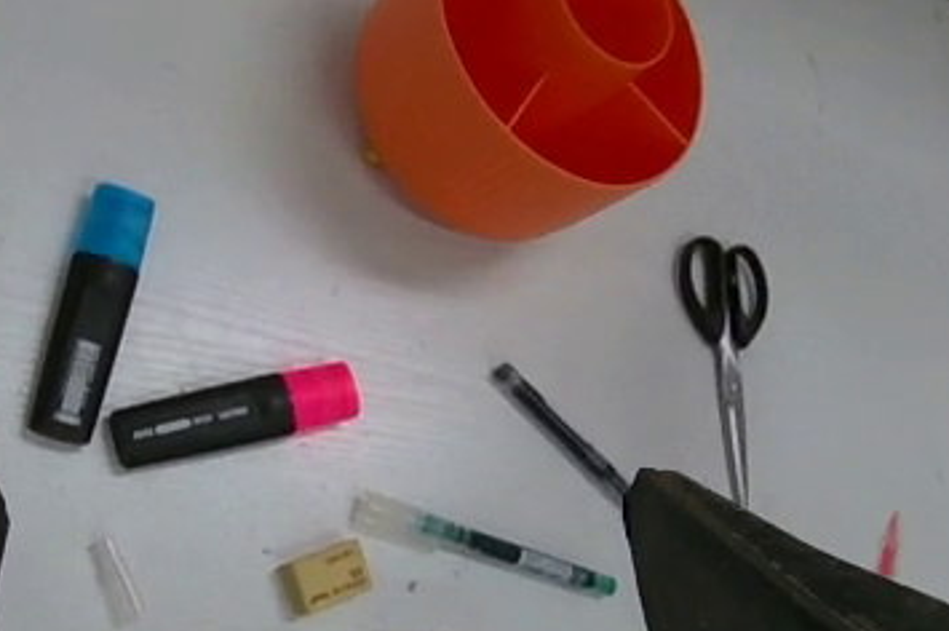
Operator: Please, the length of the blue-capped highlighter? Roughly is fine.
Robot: It's 10 cm long.
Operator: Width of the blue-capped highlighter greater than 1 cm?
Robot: yes
